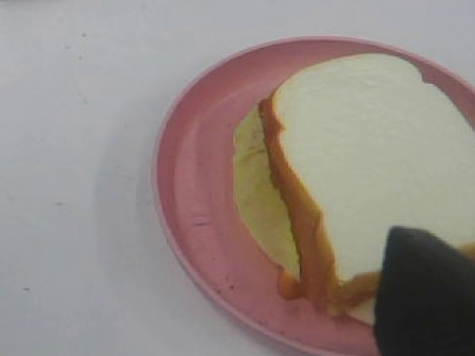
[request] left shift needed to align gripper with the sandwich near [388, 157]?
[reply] Nope
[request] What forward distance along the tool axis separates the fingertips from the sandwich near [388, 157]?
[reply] 23.8 centimetres
